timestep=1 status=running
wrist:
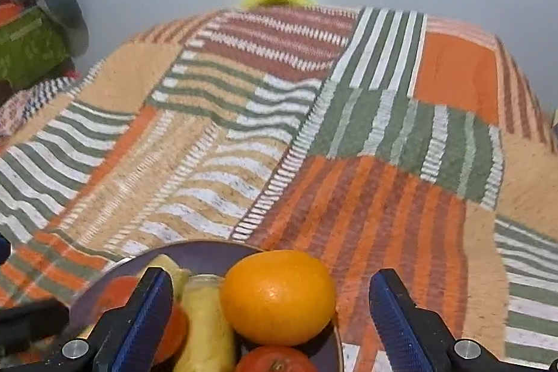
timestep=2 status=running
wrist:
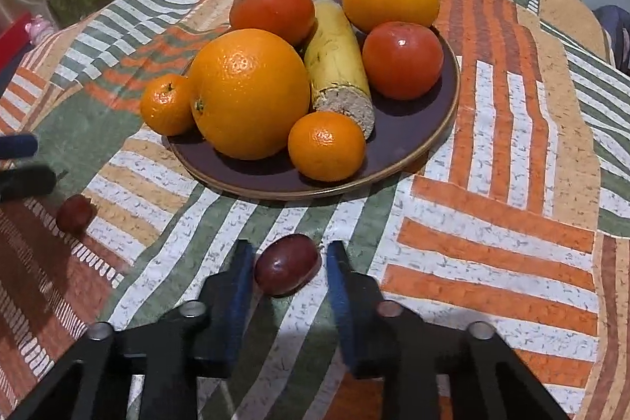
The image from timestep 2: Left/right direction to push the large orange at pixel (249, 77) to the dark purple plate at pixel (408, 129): right.
